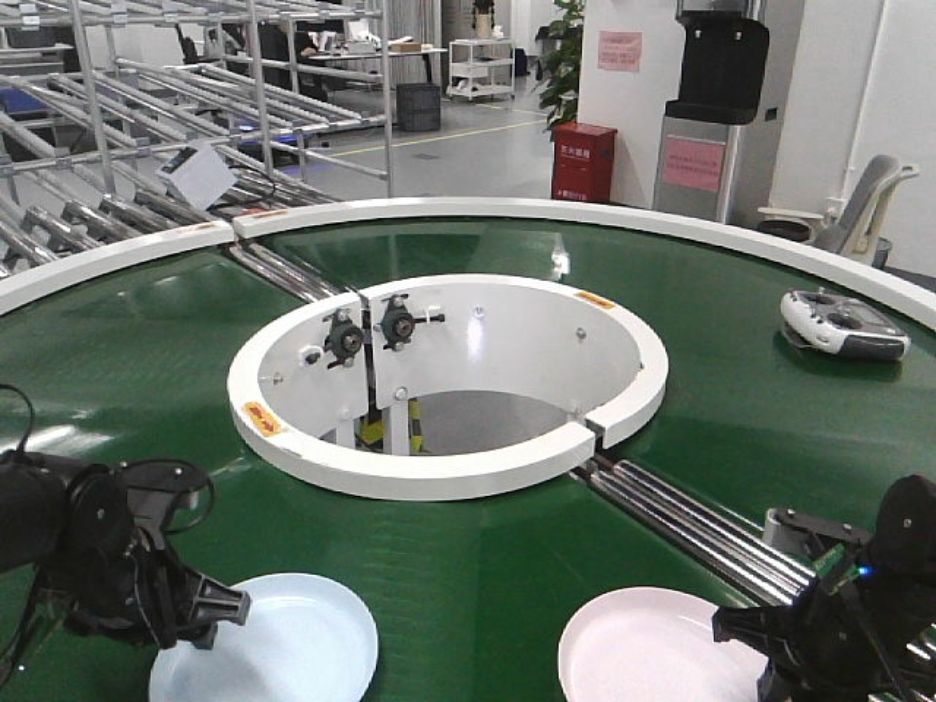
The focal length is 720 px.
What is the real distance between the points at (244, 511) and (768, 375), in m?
0.78
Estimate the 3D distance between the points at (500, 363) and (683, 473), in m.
0.55
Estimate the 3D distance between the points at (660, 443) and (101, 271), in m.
1.13
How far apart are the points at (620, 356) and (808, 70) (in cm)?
282.2
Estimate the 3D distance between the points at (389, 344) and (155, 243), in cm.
61.4
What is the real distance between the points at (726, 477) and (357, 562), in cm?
44.8
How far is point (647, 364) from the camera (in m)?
1.03
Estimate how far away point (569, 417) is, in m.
1.33
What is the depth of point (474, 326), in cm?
134.9
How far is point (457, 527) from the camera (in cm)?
77.3
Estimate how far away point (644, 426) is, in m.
0.93
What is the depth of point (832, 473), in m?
0.88
